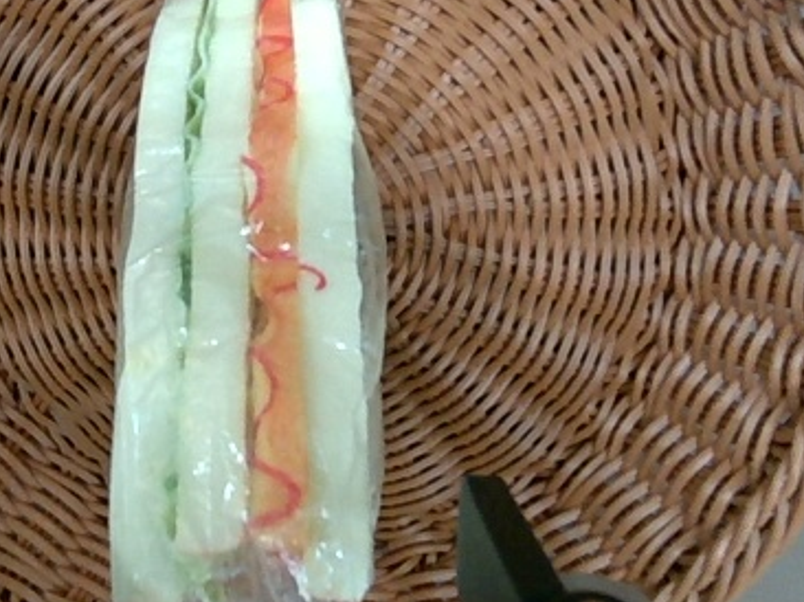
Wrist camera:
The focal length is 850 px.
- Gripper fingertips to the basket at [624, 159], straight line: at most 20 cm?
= yes
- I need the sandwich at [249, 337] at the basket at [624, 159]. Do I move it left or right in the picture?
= right
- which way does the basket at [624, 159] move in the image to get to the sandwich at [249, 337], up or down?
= down
